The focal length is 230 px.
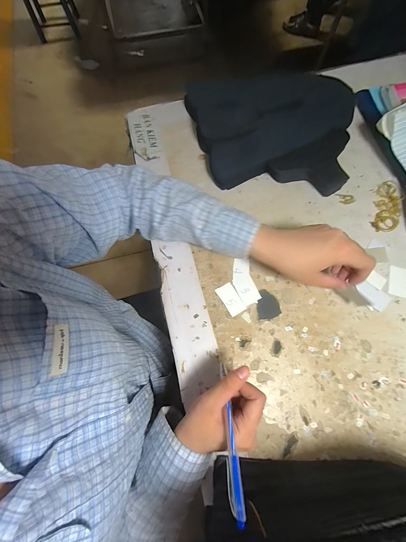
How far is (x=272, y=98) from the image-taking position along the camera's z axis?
40.3cm

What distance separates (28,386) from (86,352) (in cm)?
4.3

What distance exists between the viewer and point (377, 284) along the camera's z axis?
0.345 m

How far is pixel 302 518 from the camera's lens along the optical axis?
0.193 m

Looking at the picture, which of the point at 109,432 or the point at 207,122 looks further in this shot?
the point at 207,122

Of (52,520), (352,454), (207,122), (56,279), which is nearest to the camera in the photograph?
(52,520)

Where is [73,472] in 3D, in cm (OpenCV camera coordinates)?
(-9.9, 15.4, 17.9)

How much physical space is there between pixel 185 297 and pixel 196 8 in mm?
2545

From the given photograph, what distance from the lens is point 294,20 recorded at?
162.1 cm

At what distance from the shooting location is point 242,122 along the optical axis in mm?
389

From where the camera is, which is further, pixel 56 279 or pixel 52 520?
pixel 56 279

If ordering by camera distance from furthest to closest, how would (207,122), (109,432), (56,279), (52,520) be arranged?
(207,122) → (56,279) → (109,432) → (52,520)

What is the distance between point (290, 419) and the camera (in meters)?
0.296

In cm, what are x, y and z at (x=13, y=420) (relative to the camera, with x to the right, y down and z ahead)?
(-12.2, 9.6, 15.1)

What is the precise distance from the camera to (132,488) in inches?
10.23

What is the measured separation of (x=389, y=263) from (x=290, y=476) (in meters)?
0.316

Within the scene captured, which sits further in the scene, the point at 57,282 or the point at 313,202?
the point at 313,202

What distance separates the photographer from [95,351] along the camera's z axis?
0.204m

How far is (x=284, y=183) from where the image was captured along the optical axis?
0.402 metres

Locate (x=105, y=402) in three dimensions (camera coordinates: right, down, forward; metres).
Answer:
(-0.090, 0.122, 0.217)

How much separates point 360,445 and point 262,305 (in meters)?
0.201

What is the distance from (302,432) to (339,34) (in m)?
1.817

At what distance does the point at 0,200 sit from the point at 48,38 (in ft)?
8.981
